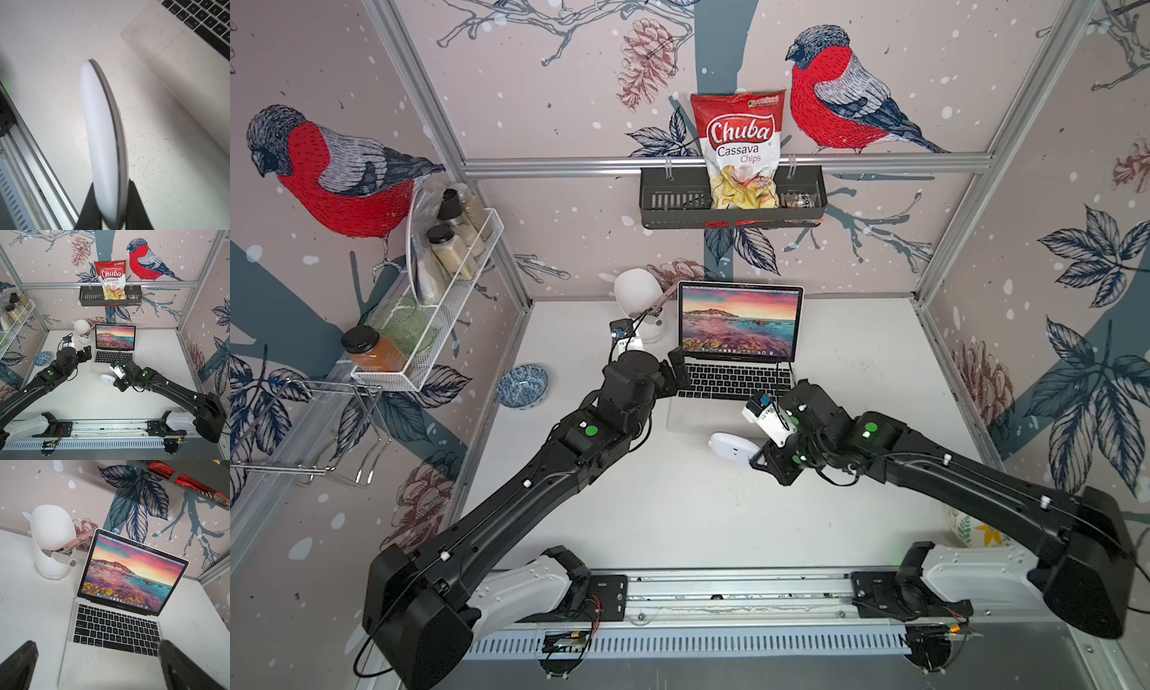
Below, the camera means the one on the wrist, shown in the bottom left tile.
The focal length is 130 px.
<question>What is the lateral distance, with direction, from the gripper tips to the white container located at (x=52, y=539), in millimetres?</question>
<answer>140 mm to the left</answer>
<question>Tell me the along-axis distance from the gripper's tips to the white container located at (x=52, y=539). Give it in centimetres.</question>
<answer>about 32.7 cm</answer>
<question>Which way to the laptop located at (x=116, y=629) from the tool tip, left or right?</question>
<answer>right</answer>
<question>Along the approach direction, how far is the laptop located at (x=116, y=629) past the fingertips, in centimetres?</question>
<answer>about 21.1 cm</answer>
